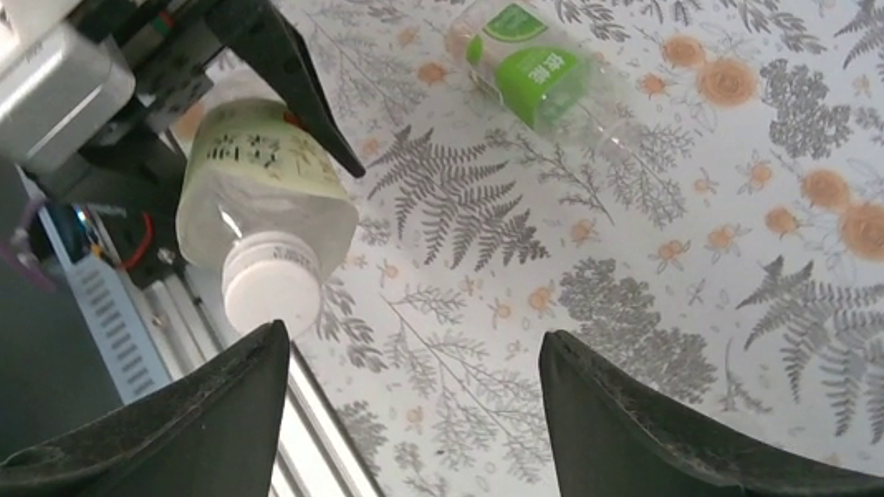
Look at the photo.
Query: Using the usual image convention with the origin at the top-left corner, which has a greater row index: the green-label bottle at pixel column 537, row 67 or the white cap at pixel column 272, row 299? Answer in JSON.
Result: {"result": "the white cap"}
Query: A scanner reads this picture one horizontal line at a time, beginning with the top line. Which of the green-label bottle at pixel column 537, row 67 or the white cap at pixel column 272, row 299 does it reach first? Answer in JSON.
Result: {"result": "the green-label bottle"}
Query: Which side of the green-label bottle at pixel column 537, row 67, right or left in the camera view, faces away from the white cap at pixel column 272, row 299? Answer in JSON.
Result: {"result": "right"}
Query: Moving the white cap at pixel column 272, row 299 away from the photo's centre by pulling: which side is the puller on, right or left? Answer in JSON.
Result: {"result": "left"}
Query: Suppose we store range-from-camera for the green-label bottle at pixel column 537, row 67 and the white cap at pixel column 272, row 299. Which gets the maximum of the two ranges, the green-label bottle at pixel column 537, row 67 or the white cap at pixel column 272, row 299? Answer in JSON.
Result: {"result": "the green-label bottle"}
